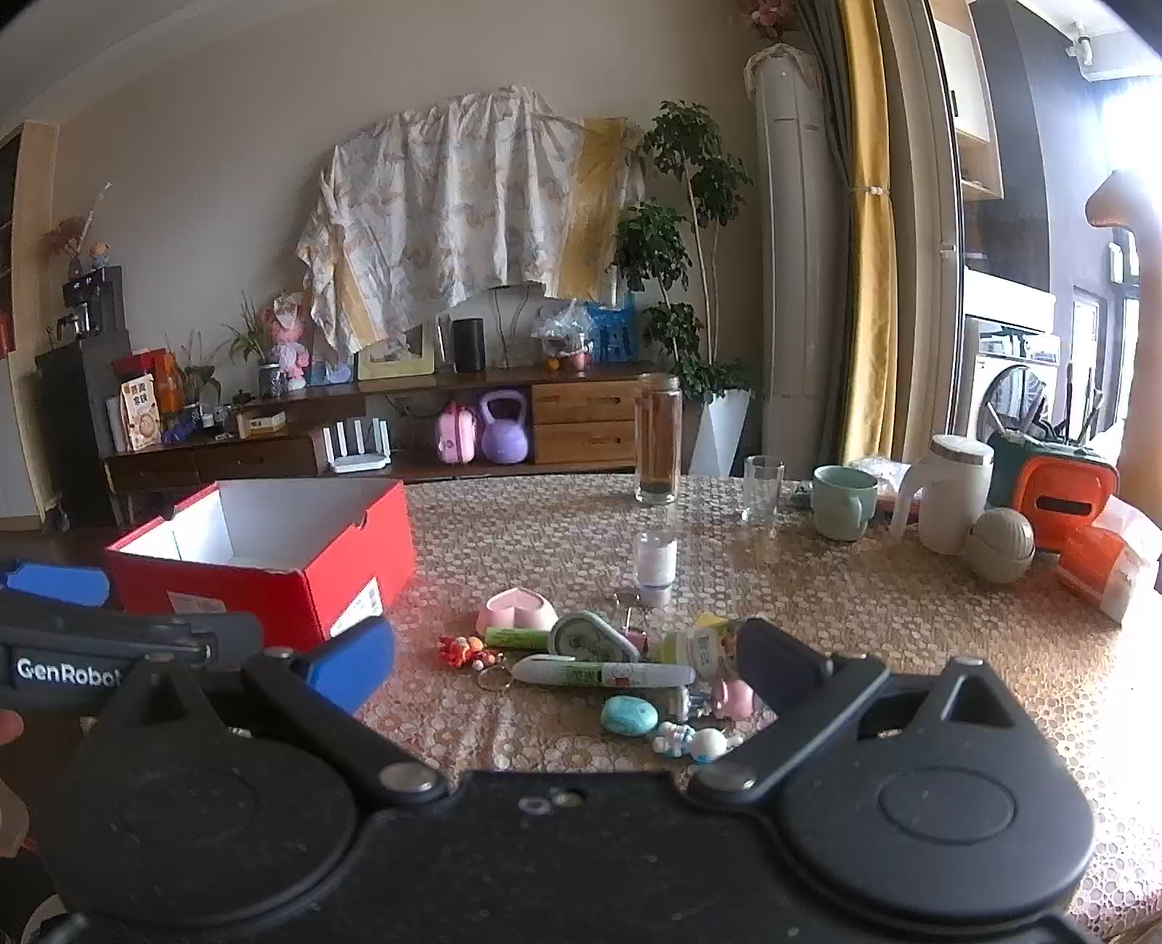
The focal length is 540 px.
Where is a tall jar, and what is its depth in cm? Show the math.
Pixel: (658, 440)
Edges: (656, 504), (660, 373)
Size in the image = √((660 − 656)² + (504 − 373)²) = 131 px
Actual size ≈ 18.1 cm
Depth = focal length × actual size ÷ size in the image = 540 × 18.1 ÷ 131 = 74.6 cm
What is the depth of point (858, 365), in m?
1.598
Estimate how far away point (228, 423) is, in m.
1.876
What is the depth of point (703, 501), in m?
0.753
